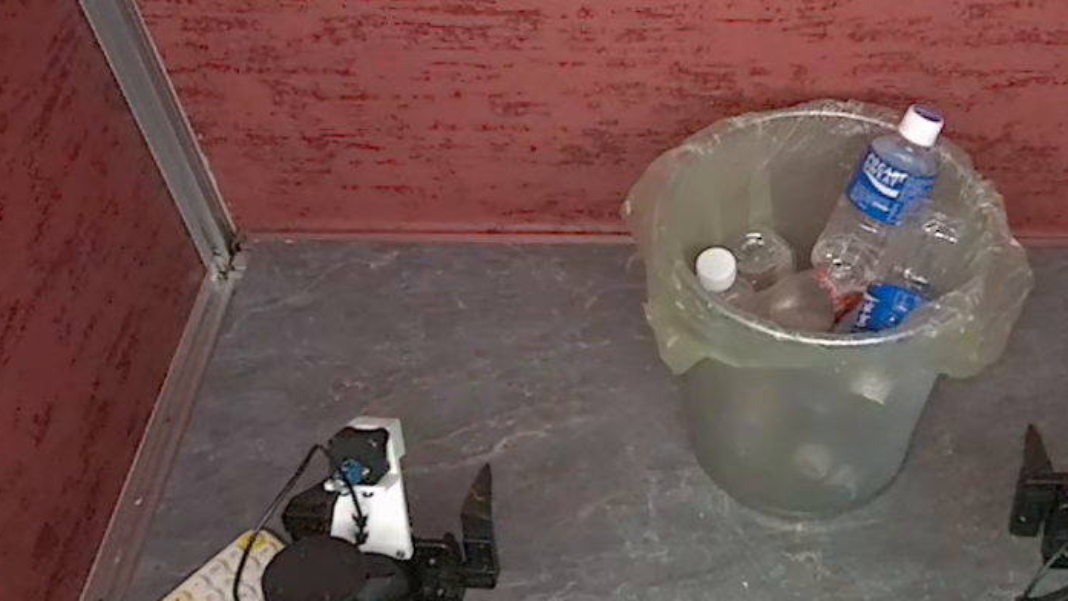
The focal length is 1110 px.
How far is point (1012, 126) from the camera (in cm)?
114.1
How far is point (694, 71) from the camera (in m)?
1.09
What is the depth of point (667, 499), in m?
1.03
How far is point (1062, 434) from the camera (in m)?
1.08
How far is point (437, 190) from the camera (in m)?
1.23
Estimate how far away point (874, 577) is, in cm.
98.9
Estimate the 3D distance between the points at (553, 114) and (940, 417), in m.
0.50
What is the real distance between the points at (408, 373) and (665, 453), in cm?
28.2
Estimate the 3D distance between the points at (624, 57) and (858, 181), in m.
0.30
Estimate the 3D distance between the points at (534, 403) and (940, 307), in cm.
45.8
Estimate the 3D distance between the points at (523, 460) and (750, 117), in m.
0.39
